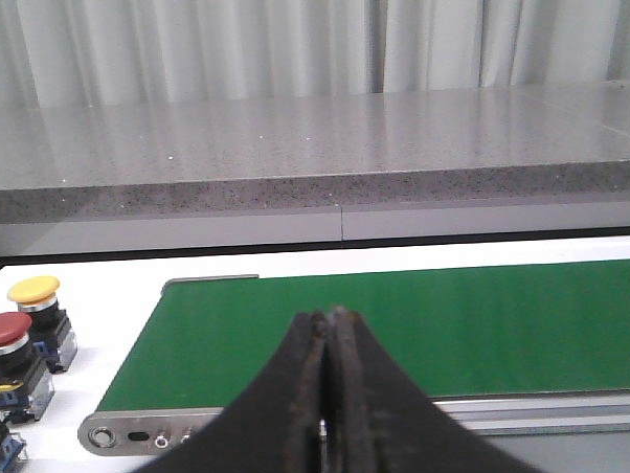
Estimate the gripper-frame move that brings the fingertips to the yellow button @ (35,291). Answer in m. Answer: left by 0.225 metres, down by 0.117 metres and forward by 0.273 metres
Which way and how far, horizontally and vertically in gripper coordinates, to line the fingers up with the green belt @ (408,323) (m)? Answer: right by 0.060 metres and down by 0.112 metres
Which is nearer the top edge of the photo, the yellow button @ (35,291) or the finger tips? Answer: the yellow button @ (35,291)
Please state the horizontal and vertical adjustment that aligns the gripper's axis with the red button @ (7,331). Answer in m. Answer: left by 0.214 metres and down by 0.118 metres
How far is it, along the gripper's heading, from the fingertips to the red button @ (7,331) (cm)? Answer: approximately 21.6 centimetres
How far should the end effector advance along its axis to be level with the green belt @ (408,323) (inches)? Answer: approximately 8.2 inches
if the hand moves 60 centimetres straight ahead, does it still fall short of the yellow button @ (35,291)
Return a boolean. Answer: false
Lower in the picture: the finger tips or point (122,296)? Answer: the finger tips
